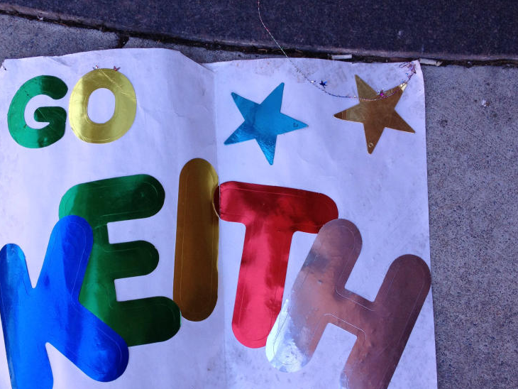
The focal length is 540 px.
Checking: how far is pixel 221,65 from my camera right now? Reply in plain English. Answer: 93.0 centimetres or so.
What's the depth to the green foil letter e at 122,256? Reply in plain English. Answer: 87.8 centimetres or so.
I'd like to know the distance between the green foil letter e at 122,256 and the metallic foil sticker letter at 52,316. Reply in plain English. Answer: Approximately 14.6 centimetres.
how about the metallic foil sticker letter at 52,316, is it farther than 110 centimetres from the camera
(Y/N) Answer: N.
